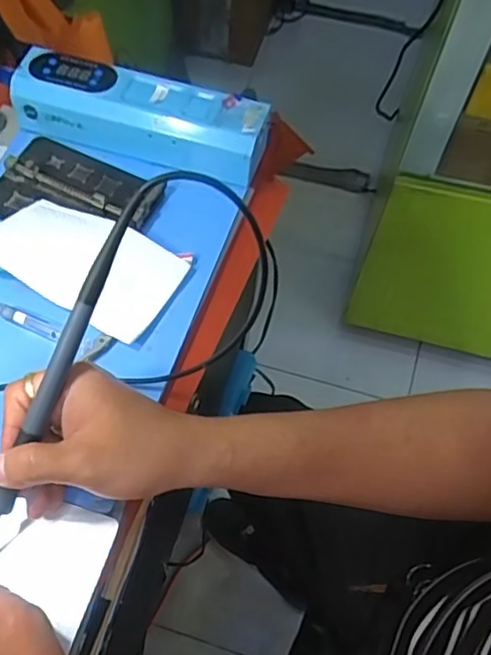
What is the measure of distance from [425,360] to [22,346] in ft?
3.666

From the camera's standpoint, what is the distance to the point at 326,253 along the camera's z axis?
1590mm

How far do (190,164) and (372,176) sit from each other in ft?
3.980

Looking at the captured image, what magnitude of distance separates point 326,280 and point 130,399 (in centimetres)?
122.5

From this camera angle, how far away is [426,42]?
1314 millimetres

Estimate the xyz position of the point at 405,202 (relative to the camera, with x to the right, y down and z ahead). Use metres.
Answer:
(0.256, -0.190, 1.108)

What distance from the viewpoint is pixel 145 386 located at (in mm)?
430

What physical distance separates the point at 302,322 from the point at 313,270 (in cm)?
15.4

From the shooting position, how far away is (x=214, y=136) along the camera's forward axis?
0.522 metres

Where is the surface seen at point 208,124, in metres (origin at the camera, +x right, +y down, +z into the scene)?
(-0.032, -0.152, 0.523)

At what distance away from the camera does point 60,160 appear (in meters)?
0.536

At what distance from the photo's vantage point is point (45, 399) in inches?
13.19

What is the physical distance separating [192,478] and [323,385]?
1.038 meters

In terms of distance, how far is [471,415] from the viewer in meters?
0.410

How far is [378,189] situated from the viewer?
66.36 inches

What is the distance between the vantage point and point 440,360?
1.409 m

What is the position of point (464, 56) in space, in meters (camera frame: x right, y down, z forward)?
(0.313, -0.380, 1.048)
